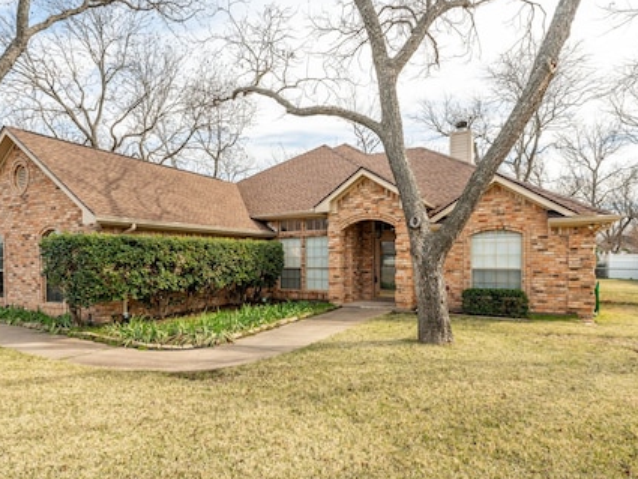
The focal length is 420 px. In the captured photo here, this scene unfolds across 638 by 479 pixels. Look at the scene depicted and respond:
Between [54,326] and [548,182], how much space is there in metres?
40.0

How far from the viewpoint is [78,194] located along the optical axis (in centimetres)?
1028

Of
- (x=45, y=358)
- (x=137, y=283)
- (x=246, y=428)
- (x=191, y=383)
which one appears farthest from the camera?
(x=137, y=283)

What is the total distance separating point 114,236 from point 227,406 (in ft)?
20.1

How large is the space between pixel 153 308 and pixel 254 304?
4.32 m

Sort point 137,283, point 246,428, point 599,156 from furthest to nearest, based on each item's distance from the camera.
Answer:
point 599,156 > point 137,283 > point 246,428

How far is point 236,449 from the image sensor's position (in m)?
3.72

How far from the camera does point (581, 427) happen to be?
442 centimetres

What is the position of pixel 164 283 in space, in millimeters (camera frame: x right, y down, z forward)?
(-3962, 1121, 10260)

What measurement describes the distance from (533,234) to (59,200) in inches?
516

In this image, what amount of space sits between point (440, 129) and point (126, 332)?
2940 cm

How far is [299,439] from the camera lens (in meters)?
3.97

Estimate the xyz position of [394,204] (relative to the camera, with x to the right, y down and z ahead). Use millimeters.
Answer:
(2259, -1030, 13226)

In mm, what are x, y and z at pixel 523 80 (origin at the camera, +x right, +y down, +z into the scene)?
(11706, -9148, 25958)

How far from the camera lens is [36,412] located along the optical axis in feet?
14.5

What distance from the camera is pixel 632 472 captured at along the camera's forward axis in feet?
11.7

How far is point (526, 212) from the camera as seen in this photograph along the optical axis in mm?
12099

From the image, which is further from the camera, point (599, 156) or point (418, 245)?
point (599, 156)

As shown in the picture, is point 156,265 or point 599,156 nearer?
point 156,265

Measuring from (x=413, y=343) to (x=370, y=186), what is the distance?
6.53 m

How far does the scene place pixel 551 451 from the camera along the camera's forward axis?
3.88m

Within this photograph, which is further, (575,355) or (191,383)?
(575,355)

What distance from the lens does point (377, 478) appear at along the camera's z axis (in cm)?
333
